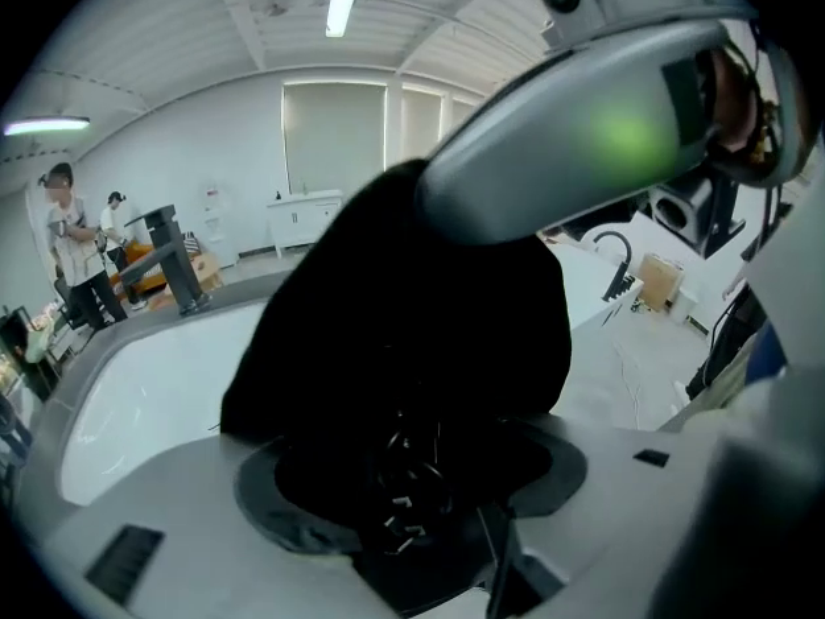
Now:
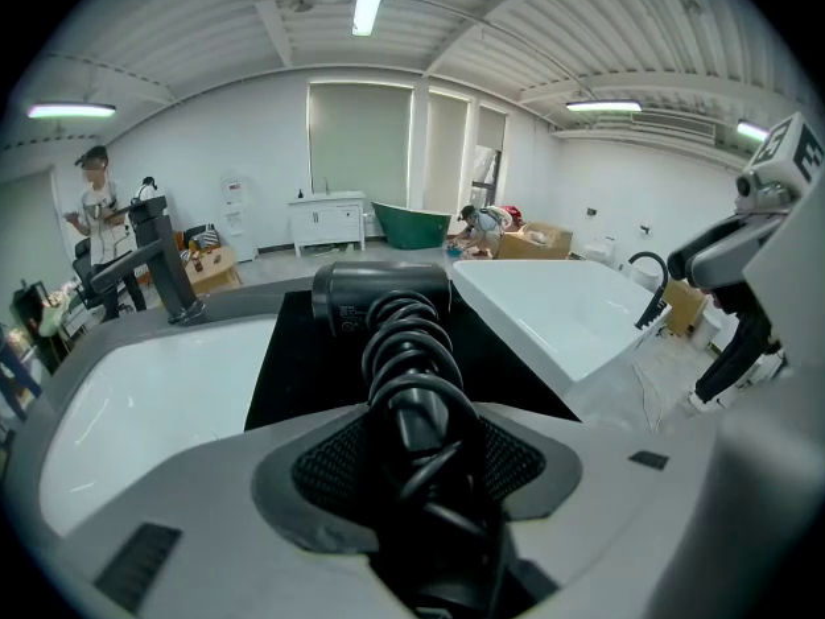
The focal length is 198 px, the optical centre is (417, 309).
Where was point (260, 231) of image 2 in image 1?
[240, 235]
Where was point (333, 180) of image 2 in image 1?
[310, 180]
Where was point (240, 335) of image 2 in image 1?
[251, 316]
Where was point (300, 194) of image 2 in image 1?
[278, 196]
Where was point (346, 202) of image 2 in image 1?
[324, 201]
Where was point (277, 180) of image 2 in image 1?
[254, 183]
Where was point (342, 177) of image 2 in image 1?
[319, 176]
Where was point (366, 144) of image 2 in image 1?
[341, 142]
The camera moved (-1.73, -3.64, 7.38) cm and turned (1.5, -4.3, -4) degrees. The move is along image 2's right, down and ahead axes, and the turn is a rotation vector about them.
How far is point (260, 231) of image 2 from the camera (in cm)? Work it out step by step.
Same point in image 1: (240, 235)
Lens distortion: too large to triangulate
Depth: about 251.2 cm
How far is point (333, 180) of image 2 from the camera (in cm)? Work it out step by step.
Same point in image 1: (310, 180)
Lens distortion: too large to triangulate
Depth: about 263.3 cm
